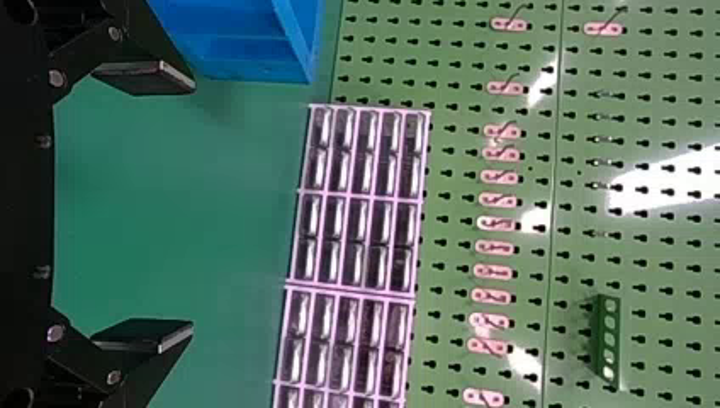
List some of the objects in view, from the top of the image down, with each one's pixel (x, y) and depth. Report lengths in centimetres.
1. blue plastic bin: [223, 39]; 26.6 cm
2. green perforated board: [571, 249]; 74.8 cm
3. green terminal block: [607, 328]; 68.7 cm

